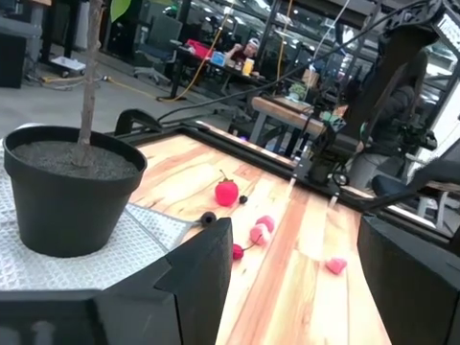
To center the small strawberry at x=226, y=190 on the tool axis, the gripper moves 7.6 cm left and 14.8 cm down.
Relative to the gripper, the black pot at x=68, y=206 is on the left.
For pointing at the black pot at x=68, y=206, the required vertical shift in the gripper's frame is down.
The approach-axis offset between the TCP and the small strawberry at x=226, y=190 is 39.1 cm.
